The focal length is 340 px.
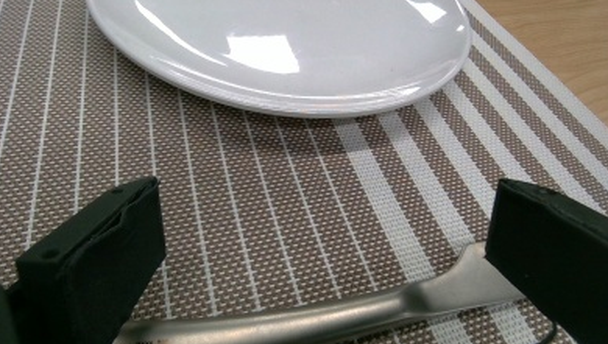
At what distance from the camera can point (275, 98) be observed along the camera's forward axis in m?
0.13

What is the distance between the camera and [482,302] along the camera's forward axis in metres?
0.11

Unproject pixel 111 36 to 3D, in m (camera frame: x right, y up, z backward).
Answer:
(-0.077, 0.055, -0.133)

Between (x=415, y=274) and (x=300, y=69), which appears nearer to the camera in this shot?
(x=415, y=274)

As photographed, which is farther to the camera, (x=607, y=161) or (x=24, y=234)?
(x=607, y=161)

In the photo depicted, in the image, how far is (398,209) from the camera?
13.2 cm

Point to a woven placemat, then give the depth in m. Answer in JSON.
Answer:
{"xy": [276, 203], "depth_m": 0.124}

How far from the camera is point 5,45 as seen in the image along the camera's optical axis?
0.15 meters

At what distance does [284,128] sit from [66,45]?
0.361 ft

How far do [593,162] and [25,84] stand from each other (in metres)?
0.26

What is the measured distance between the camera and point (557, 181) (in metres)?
0.15

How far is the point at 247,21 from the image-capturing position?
18.0cm

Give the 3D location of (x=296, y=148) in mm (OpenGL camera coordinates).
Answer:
(-3, 10, -140)

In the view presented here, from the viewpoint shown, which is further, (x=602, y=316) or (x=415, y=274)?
(x=415, y=274)

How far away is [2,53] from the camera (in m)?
0.14

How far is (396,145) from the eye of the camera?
0.15 meters

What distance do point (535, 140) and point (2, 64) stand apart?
0.25 meters

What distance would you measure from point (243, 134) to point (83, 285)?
0.300ft
